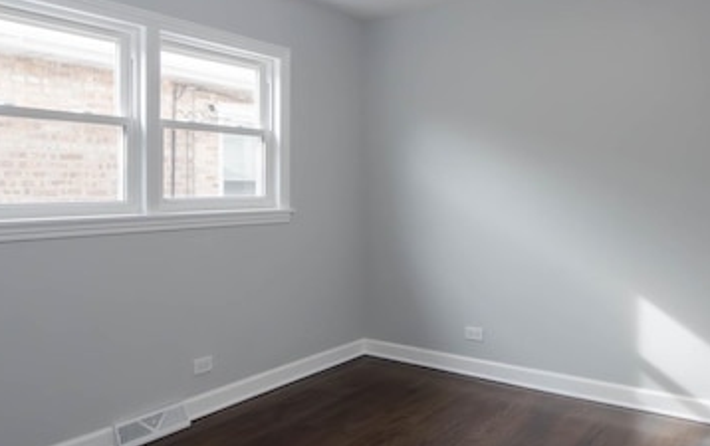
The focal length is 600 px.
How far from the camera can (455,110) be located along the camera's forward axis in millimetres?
4241

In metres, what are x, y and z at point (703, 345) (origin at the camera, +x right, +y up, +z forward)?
(1.97, -0.69, 3.31)

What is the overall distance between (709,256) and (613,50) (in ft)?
4.35

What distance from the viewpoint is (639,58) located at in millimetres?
3453

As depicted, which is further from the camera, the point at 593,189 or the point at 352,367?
the point at 352,367

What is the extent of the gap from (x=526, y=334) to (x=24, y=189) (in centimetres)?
302

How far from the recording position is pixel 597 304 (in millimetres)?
3655

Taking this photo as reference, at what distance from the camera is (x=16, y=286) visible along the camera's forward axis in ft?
9.09

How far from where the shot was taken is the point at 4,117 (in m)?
2.79

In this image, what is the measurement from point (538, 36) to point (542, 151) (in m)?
0.75

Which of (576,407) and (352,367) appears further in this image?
(352,367)

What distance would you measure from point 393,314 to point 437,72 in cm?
185

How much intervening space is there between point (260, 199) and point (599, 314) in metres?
2.29

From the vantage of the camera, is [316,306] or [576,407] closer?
[576,407]

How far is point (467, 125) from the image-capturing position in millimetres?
4188

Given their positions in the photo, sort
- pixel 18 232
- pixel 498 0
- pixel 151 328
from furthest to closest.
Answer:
pixel 498 0, pixel 151 328, pixel 18 232

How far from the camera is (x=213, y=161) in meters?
3.75

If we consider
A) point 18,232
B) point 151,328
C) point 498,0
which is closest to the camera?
point 18,232

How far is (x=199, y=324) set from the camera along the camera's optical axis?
3.55 m

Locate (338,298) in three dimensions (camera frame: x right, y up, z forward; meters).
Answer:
(-0.12, -0.57, 4.57)

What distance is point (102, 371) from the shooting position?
3.09 meters

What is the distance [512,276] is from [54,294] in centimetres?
271

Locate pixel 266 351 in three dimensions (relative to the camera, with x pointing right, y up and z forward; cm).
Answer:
(-57, -84, 398)
